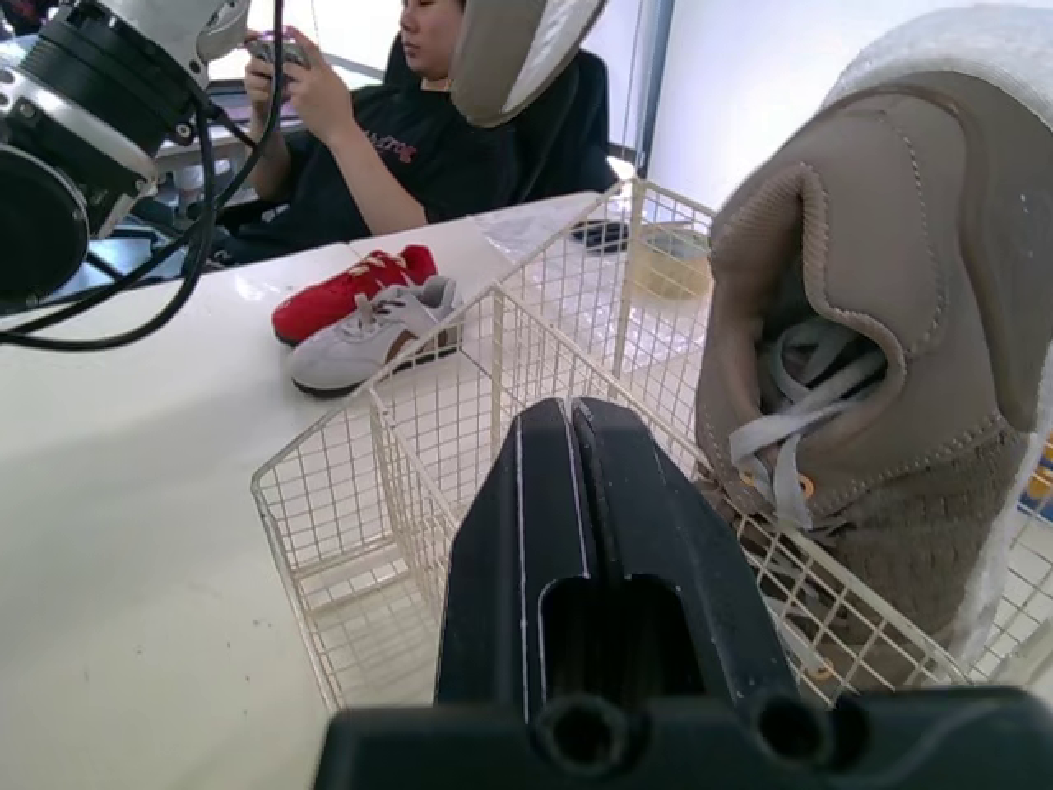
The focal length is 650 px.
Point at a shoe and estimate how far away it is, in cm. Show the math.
Pixel: (326, 303)
Edges: (274, 328), (430, 251)
Size in pixels = √((430 - 274)² + (328 - 251)²) = 174 px
Physical size ≈ 16.4 cm
Distance = focal length × physical size / size in pixels = 650 × 16.4 / 174 = 61.3 cm
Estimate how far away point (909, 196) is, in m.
0.125
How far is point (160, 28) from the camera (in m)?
0.270
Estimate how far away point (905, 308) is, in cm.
12.6
